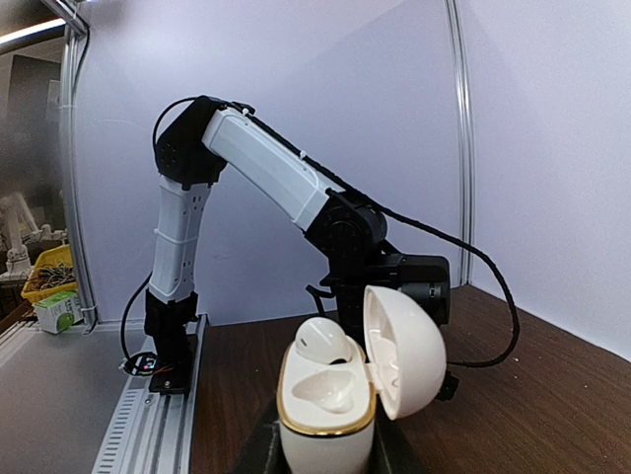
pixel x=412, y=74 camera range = 79.2 cm
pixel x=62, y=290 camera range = 69.4 cm
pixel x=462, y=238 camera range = 90.4 cm
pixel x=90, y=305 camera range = 65.9 cm
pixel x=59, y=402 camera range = 37.9 cm
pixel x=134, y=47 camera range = 60.8 cm
